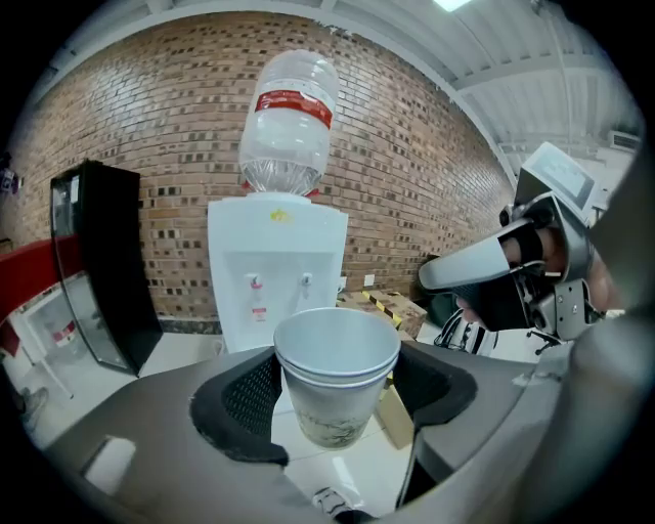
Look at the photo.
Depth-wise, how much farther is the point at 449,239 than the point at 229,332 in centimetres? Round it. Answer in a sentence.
How much farther the point at 449,239 is than the point at 229,332 from the camera: 110 cm.
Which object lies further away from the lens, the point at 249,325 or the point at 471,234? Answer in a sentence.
Between the point at 471,234 and the point at 249,325, the one that lies farther from the camera is the point at 471,234.
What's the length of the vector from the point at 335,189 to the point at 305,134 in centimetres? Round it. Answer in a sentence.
The point at 305,134 lies at a distance from the point at 335,189 of about 60 cm.
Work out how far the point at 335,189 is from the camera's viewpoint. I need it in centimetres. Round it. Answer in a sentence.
The distance from the camera to the point at 335,189 is 86 cm.
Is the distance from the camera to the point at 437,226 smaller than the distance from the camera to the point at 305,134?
No.
